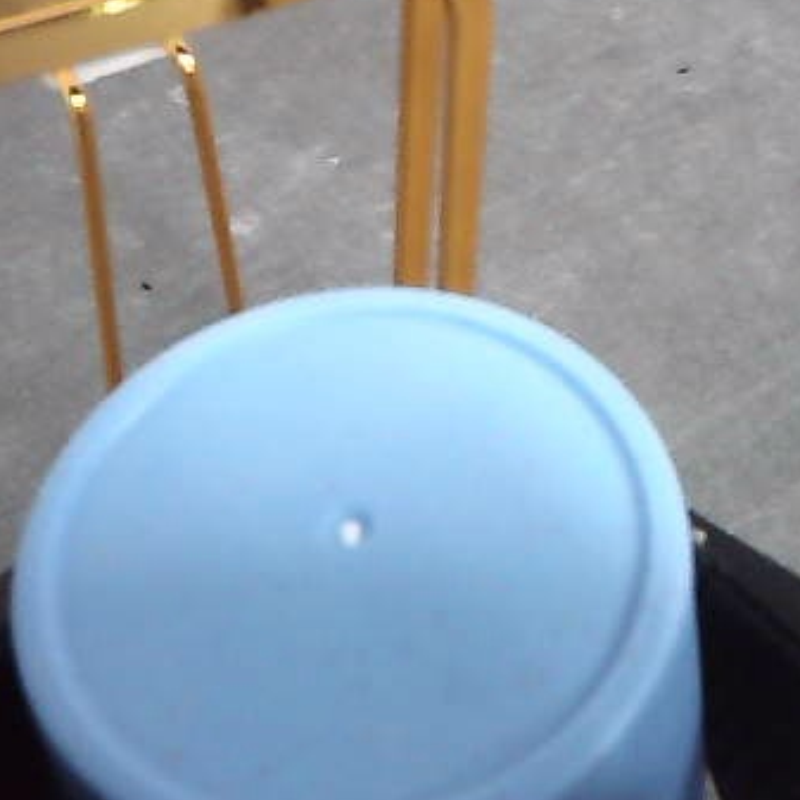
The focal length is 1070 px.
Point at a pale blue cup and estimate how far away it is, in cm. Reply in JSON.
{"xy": [354, 587], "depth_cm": 8.5}
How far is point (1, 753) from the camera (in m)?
0.097
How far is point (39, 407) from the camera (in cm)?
30.1
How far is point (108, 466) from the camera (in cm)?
9.5
